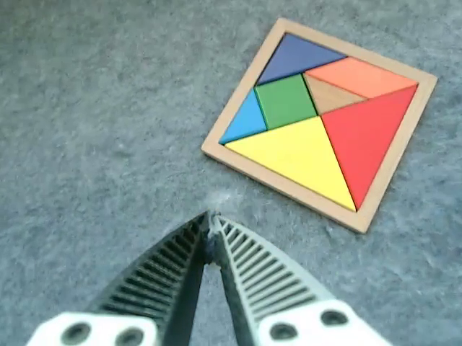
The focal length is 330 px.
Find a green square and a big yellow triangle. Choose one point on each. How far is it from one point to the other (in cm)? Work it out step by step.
Green square: pixel (284, 101), depth ≈ 23.0 cm
Big yellow triangle: pixel (297, 156), depth ≈ 21.8 cm
Gap in the image plane ≈ 4.0 cm
Depth gap = 23.0 − 21.8 = 1.2 cm
Straight-line distance = √(gap in the image plane² + depth gap²) = √(4.0² + 1.2²) = 4.2 cm
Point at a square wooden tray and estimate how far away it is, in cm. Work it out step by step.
Position in the image: (283, 184)
Edges: (240, 81), (401, 156)
Size in pixels = √((401 − 240)² + (156 − 81)²) = 178 px
Actual size ≈ 12.1 cm
Distance = focal length × actual size ÷ size in pixels = 330 × 12.1 ÷ 178 = 22.4 cm
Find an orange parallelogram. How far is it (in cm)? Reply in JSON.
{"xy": [357, 76], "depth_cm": 22.7}
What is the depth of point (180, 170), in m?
0.237
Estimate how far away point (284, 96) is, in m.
0.231
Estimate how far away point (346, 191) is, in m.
0.208
